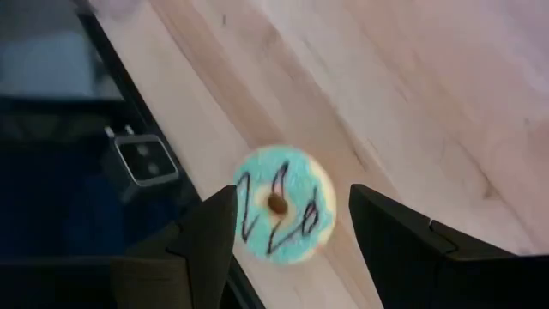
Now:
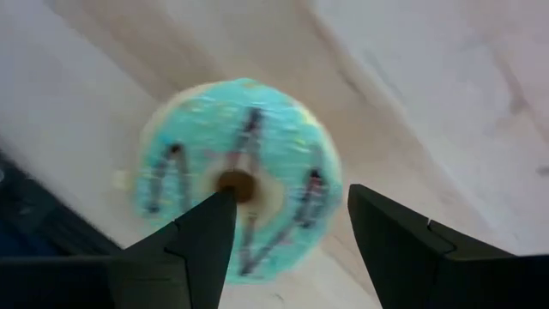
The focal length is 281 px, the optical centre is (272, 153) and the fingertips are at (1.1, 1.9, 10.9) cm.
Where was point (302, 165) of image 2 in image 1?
[306, 197]
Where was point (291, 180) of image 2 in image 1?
[300, 204]
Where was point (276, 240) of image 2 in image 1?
[287, 238]
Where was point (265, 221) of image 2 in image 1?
[285, 225]
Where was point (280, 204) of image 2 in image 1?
[294, 217]
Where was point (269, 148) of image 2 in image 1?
[291, 184]
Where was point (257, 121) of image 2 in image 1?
[287, 169]
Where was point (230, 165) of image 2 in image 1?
[272, 190]
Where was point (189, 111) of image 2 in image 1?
[257, 158]
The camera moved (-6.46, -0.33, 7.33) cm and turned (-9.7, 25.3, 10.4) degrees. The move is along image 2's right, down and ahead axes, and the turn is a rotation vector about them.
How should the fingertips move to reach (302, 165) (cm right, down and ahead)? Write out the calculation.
Same point in image 1: (306, 197)
Lens distortion: small
Without the rotation = (306, 197) rotated by (9.7, -25.3, -10.4) degrees = (183, 154)
Disparity in x = 183 - 302 = -119 px
Pixels from centre = 183 - 272 = -89 px
Depth = (focal length × move right - pixels from centre × move ahead) / disparity = (281 × (-6.46) - (-89) × 7.33) / (-119) = (-1815.26 - (-652.37)) / (-119) = -1162.89 / (-119) = 9.8 cm
Right of the camera = (x - centre x) × depth / focal length = (302 - 272) × 9.8 / 281 = 1.0 cm
Down from the camera = (y - centre y) × depth / focal length = (165 - 153) × 9.8 / 281 = 0.4 cm
From the fingertips = (right, down, depth) - fingertips = (1.0, 0.4, 9.8) - (1.1, 1.9, 10.9) = (-0.1, -1.5, -1.1) cm
Between the fingers? maybe
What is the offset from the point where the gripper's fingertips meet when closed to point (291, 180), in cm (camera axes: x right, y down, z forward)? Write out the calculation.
Same point in image 1: (300, 204)
Lens distortion: small
Without the rotation = (300, 204) rotated by (9.7, -25.3, -10.4) degrees = (178, 162)
Disparity in x = 178 - 291 = -113 px
Pixels from centre = 178 - 272 = -94 px
Depth = (focal length × move right - pixels from centre × move ahead) / disparity = (281 × (-6.46) - (-94) × 7.33) / (-113) = (-1815.26 - (-689.02)) / (-113) = -1126.24 / (-113) = 10.0 cm
Right of the camera = (x - centre x) × depth / focal length = (291 - 272) × 10.0 / 281 = 0.7 cm
Down from the camera = (y - centre y) × depth / focal length = (180 - 153) × 10.0 / 281 = 1.0 cm
From the fingertips = (right, down, depth) - fingertips = (0.7, 1.0, 10.0) - (1.1, 1.9, 10.9) = (-0.4, -0.9, -0.9) cm
Between the fingers? maybe
